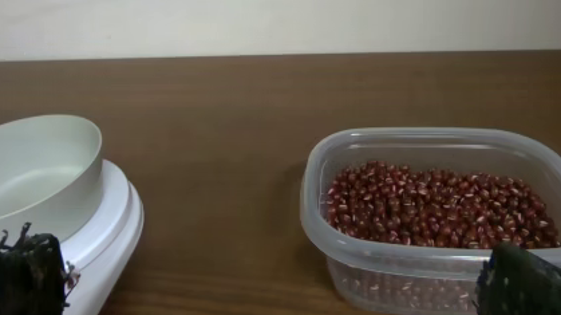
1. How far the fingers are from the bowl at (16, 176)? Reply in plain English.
31.8 cm in a straight line.
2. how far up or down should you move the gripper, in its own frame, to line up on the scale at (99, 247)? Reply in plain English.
It's 13.7 cm down.
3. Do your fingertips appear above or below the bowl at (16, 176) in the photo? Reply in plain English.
In the photo, the fingertips are below the bowl at (16, 176).
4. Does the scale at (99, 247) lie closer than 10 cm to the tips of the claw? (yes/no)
no
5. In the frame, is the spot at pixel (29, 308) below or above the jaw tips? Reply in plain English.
In the frame, the spot at pixel (29, 308) is below the jaw tips.
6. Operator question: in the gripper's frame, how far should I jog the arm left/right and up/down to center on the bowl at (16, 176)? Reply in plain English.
You'd move 20.6 cm left and 12.3 cm down.
